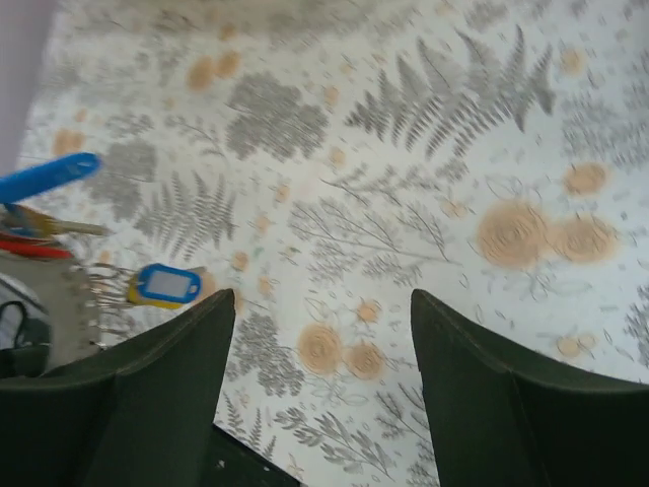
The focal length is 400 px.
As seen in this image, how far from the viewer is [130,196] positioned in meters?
0.478

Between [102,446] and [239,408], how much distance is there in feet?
1.066

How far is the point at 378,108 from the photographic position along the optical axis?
12.92 inches

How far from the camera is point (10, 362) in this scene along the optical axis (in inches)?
17.73

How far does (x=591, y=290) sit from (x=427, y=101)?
0.176 metres

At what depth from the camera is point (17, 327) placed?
0.533 m

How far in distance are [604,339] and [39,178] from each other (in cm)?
31.3

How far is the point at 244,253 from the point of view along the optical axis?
381mm

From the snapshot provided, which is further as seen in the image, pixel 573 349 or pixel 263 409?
pixel 263 409

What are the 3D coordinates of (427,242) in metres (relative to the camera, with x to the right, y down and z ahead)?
(0.076, -0.004, 0.296)

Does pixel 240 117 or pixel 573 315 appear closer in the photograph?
pixel 573 315

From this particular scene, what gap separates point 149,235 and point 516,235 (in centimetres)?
37.8

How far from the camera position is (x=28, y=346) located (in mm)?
489

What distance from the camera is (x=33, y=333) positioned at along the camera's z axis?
20.82 inches

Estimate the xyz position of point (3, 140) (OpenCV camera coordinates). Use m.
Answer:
(-0.541, -0.181, 0.663)

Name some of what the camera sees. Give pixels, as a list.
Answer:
- keyring [63, 309]

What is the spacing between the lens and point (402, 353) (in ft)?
0.973

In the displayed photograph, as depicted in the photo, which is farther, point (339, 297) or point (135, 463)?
point (339, 297)
